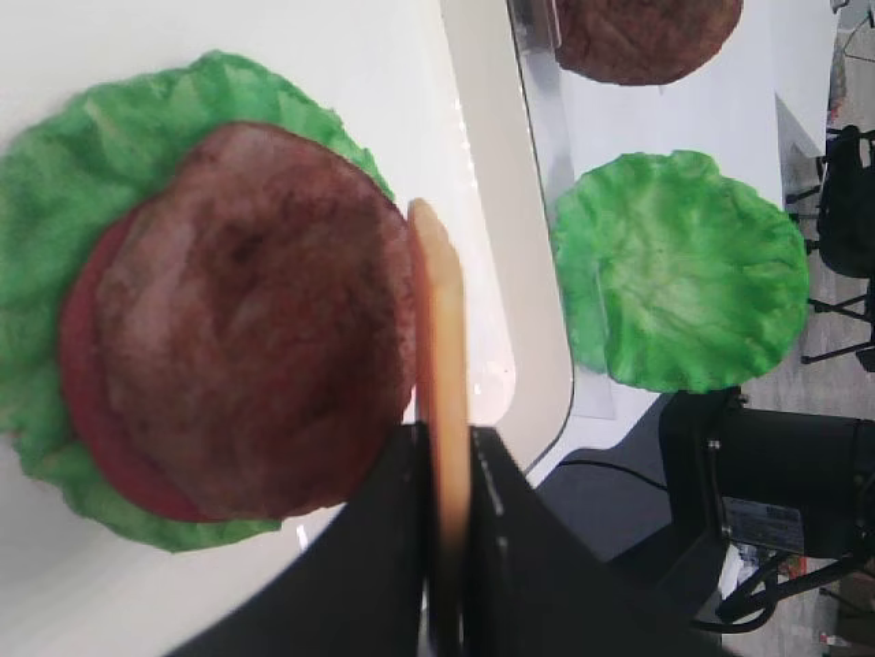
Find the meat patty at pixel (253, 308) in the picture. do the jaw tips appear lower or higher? The jaw tips are lower in the picture.
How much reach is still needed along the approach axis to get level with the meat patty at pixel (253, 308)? 3.2 centimetres in the pointing direction.
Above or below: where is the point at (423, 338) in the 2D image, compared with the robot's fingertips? The point at (423, 338) appears above the robot's fingertips in the 2D image.
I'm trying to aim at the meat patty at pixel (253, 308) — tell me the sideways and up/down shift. I'd say 4.1 centimetres to the left and 1.5 centimetres up.
